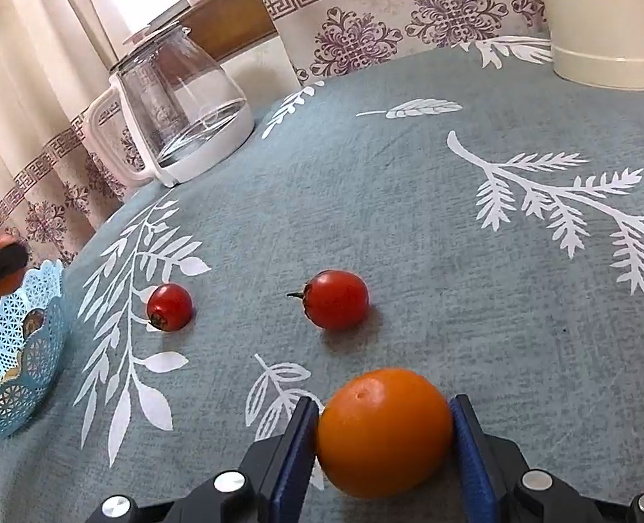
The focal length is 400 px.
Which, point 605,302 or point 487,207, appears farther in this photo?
point 487,207

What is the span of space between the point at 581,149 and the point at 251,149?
0.328 meters

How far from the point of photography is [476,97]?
0.295m

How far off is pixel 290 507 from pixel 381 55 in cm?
59.4

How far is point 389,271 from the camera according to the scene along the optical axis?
7.40 inches

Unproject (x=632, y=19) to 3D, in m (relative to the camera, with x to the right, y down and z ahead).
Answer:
(0.229, -0.205, 0.195)

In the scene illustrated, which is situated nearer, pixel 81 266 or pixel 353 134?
pixel 353 134

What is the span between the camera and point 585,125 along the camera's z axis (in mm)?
209

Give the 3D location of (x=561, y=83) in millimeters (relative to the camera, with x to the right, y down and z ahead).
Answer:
(199, -163, 273)

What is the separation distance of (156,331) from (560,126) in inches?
11.90

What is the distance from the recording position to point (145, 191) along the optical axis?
0.536 m

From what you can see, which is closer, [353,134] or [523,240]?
[523,240]

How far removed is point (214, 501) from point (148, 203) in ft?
1.575

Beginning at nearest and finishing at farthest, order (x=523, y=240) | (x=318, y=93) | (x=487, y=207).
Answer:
(x=523, y=240) < (x=487, y=207) < (x=318, y=93)

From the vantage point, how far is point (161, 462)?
0.162 meters

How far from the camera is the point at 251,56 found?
2.015ft

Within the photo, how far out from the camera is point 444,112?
0.293 m

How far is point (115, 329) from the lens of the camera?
0.280m

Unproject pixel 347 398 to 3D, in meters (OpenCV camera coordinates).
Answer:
(0.006, 0.037, 0.101)

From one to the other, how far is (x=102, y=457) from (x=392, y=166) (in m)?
0.259

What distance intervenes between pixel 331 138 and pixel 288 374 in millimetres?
233

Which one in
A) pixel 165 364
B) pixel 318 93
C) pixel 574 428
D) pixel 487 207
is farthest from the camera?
pixel 318 93

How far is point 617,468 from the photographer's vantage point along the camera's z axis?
7.9 cm
